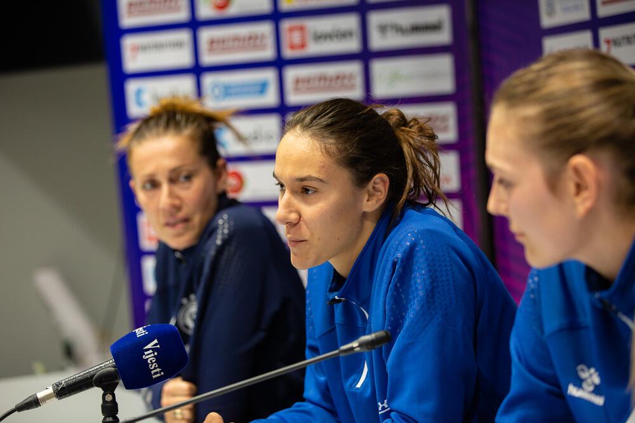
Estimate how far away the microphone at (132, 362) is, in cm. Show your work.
Edges: (15, 407), (186, 349)
True span across the line of sight ≈ 20.5 cm
Span in the image = √((186 − 15)² + (407 − 349)²) = 181 px
Focal length ≈ 2490 px
Distance = focal length × true span ÷ span in the image = 2490 × 20.5 ÷ 181 = 282.0 cm
